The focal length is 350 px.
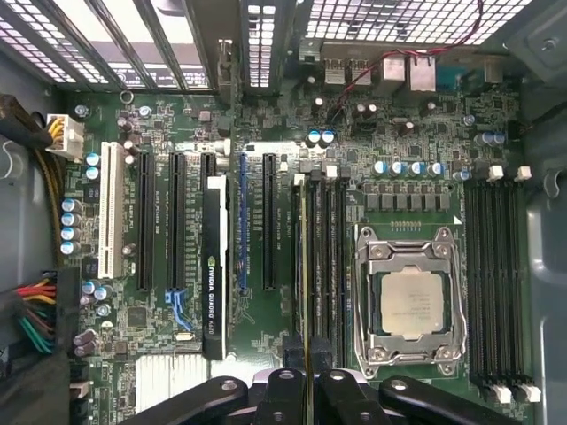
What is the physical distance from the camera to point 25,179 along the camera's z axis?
0.201 metres

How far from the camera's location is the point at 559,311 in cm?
22.9

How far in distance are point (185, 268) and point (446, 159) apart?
0.647ft

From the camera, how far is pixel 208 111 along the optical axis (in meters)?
0.238

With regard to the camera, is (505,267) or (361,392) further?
(505,267)

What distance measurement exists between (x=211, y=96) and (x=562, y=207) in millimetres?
246

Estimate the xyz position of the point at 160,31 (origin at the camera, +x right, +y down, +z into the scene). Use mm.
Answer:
(-59, -90, 168)

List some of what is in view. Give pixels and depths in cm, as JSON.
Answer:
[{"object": "processor socket", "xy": [409, 304], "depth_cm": 23.5}]

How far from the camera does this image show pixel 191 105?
0.239 m

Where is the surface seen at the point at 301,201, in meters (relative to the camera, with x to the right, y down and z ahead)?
(0.013, -0.011, 0.230)

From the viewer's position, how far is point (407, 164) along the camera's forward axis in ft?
0.813

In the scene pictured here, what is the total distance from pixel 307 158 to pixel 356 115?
0.148 feet

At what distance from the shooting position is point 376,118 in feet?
0.809

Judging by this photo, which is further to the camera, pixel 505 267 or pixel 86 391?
pixel 505 267

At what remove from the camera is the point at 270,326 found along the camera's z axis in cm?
23.5

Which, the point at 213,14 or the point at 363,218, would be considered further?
the point at 363,218

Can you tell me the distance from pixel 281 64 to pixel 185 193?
0.335ft

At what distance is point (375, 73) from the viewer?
23.3 centimetres
